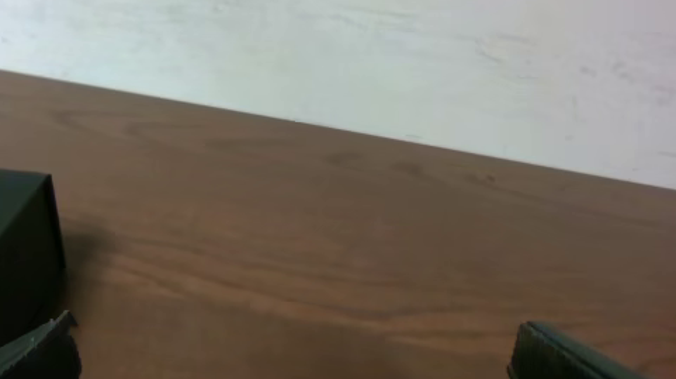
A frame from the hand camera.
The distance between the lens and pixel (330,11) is 53.6 centimeters.
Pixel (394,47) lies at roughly 55.7 centimeters from the camera.
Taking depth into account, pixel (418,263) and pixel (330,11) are 31.2 centimeters apart.
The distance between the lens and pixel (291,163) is 51.2 centimeters.
